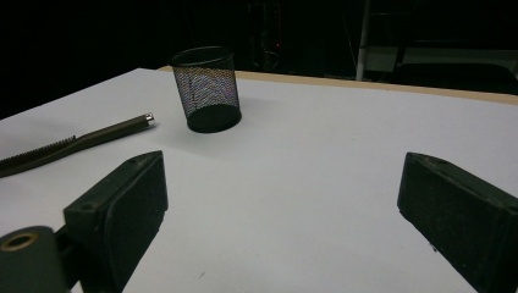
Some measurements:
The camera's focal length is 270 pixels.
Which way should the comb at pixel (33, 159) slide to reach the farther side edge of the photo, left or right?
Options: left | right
right

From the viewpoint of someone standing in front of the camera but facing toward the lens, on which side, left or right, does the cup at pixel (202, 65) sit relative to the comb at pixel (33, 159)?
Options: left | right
left

